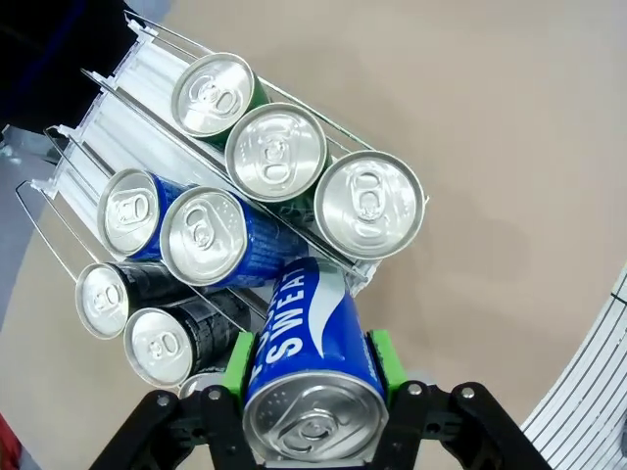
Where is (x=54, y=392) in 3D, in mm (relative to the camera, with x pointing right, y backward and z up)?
(-358, -356, -213)

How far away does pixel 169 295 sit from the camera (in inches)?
9.54

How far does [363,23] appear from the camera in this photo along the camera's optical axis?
1.012 ft

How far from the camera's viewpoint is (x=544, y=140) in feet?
0.92

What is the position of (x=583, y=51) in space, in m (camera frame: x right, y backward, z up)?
(0.302, -0.272, 0.210)

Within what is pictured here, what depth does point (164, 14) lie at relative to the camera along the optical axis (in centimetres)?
34.6

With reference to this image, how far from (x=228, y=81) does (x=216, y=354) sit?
0.17 m

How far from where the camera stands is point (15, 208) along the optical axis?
1.44m

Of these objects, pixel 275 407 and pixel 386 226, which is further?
pixel 386 226

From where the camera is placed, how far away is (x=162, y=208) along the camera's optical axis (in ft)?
0.59

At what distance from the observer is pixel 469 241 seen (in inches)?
11.42

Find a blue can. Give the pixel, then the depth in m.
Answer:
(312, 376), 0.099 m

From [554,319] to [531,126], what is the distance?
0.19m

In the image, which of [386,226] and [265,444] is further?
[386,226]

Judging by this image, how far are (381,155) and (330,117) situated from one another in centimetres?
16.3

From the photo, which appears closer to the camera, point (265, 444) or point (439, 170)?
point (265, 444)

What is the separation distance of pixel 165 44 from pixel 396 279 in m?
0.36

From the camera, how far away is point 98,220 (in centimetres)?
18.3
